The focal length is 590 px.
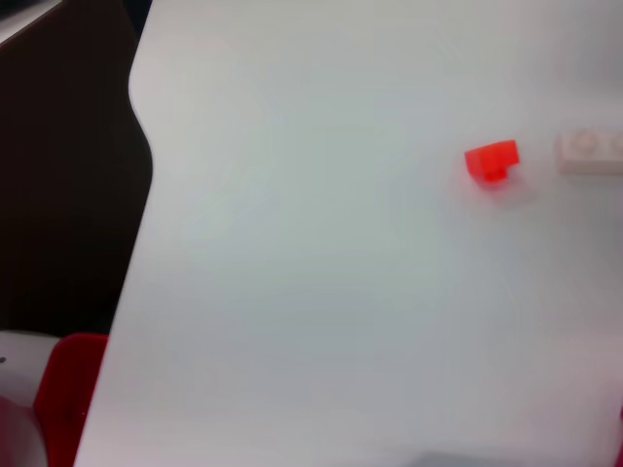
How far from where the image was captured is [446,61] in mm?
273

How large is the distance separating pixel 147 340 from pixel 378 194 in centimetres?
10.7

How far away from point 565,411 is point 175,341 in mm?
137

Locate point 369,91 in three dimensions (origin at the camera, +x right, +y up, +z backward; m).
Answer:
(0.024, 0.066, -0.268)

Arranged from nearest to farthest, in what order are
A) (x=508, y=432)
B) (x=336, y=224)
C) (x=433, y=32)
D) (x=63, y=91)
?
(x=508, y=432), (x=336, y=224), (x=433, y=32), (x=63, y=91)

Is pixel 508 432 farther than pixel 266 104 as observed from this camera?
No

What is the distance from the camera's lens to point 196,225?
240mm

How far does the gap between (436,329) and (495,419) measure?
0.117ft

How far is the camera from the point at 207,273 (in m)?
0.229

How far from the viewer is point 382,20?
11.32 inches

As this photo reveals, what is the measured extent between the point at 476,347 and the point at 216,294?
0.320ft

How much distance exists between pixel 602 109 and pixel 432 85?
72mm

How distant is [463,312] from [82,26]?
0.428 m

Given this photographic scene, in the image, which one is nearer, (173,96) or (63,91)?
(173,96)

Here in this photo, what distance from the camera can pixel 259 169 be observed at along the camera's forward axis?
0.252 m

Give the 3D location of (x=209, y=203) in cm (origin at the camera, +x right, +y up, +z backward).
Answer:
(-4.5, 1.4, -24.5)

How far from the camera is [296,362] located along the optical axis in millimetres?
211

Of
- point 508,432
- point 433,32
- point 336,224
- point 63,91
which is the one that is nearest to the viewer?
point 508,432

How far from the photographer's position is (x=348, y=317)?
21.8 centimetres

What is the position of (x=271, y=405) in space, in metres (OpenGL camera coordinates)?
(-0.016, -0.058, -0.204)

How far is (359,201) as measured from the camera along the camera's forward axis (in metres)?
0.241

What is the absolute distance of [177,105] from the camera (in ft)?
0.889

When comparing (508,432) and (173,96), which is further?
(173,96)
